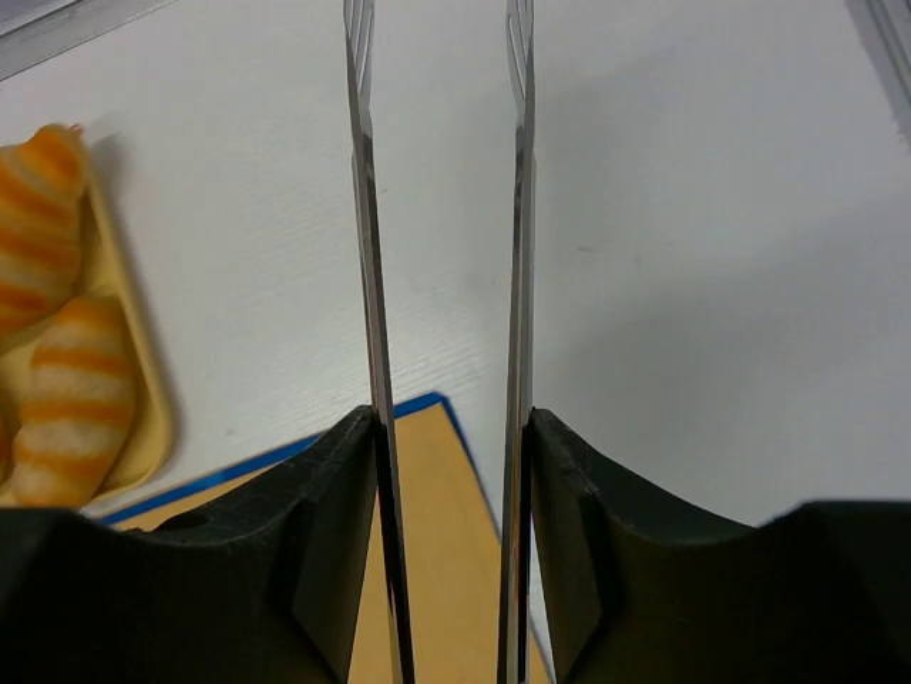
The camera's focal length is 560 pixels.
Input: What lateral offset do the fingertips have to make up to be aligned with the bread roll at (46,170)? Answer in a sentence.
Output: That's 0.228 m to the left.
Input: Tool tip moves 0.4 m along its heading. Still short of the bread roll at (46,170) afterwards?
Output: Nope.
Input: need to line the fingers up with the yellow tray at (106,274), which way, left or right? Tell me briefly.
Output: Looks like left.
